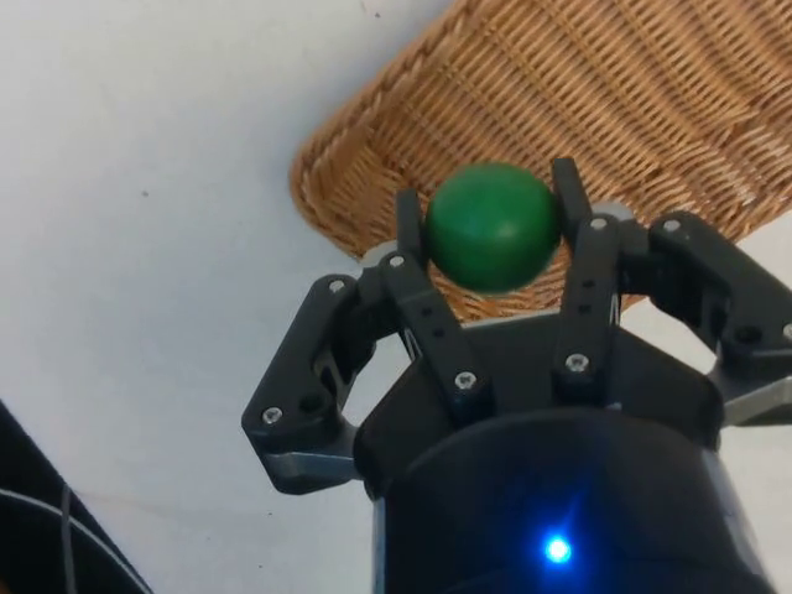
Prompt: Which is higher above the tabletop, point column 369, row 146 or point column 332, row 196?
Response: point column 332, row 196

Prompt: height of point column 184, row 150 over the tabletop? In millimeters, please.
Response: roughly 0 mm

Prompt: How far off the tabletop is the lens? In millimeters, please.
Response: roughly 374 mm

